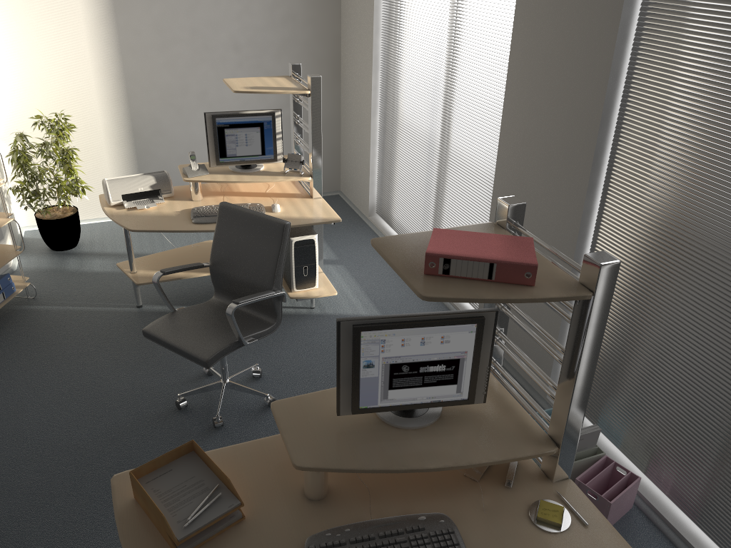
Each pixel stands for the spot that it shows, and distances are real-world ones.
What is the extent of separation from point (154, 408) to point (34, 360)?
3.17 feet

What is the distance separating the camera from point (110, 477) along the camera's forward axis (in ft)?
10.1

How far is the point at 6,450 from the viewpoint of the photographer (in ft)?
10.6

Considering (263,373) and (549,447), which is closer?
(549,447)

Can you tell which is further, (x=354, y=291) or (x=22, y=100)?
(x=22, y=100)

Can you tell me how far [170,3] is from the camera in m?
5.25

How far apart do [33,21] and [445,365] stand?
4.66 metres

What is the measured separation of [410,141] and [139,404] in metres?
2.80

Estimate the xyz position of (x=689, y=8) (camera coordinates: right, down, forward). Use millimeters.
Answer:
(1249, -1026, 2442)

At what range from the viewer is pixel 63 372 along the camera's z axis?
3817 millimetres

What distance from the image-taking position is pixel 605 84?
2819mm

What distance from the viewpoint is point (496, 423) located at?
2.17m

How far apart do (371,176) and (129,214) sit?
2.33 m

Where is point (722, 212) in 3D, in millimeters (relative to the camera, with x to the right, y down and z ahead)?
(1374, -238, 2439)

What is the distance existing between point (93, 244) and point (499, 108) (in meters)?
3.60

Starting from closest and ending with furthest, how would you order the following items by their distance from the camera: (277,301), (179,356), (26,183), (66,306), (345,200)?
(277,301)
(179,356)
(66,306)
(26,183)
(345,200)

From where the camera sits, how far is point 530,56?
3289mm

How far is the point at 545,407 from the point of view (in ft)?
11.8

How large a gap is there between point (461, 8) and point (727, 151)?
2126 mm

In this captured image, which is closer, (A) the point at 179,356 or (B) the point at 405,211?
(A) the point at 179,356

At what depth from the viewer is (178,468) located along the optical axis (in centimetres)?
207

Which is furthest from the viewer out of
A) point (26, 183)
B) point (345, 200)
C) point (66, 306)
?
point (345, 200)

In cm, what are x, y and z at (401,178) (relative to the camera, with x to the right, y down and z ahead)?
(30, -79, 523)
